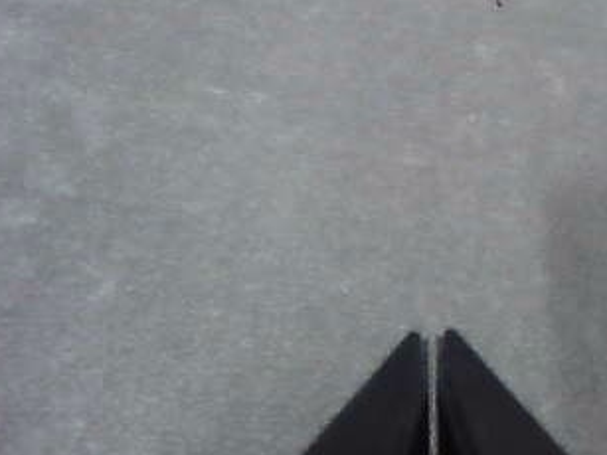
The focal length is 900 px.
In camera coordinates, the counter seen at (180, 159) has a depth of 34.3 cm.
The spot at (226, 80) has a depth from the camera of 38.5 cm.
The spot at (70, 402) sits 26.1 cm from the camera.
